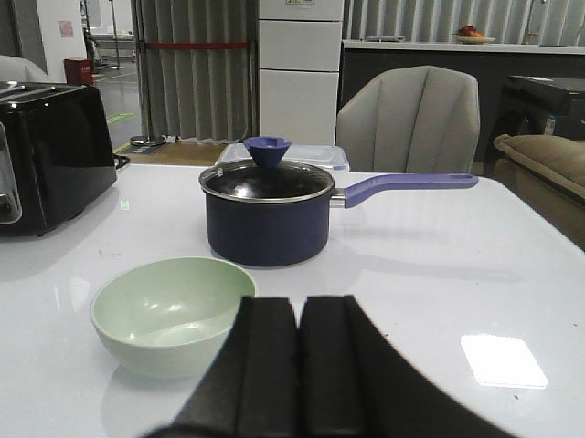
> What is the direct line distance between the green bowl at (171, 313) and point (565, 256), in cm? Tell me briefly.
Straight-line distance, the green bowl at (171, 313) to point (565, 256): 49.4 centimetres.
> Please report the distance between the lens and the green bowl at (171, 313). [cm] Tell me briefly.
The z-distance from the camera to the green bowl at (171, 313) is 45.4 centimetres.
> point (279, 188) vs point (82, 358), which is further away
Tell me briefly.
In this photo, of point (279, 188) and point (82, 358), the more distant one is point (279, 188).
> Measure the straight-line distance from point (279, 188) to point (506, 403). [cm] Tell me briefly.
Measured in 3D, the distance from point (279, 188) to point (506, 403) is 31.6 centimetres.
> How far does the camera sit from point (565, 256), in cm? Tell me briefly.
From the lens, point (565, 256) is about 58.6 centimetres away.
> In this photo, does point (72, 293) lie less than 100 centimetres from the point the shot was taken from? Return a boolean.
true
